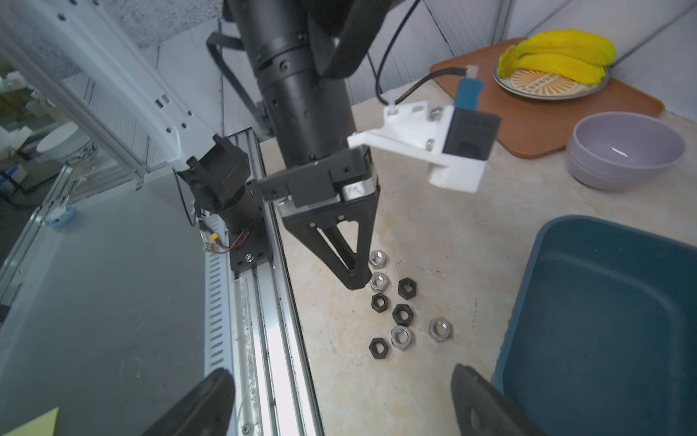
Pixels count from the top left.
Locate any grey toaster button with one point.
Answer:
I don't see any grey toaster button in this image.
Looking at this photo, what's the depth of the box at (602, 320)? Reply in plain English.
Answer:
Roughly 0.267 m.
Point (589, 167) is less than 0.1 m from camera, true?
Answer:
no
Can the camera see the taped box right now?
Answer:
no
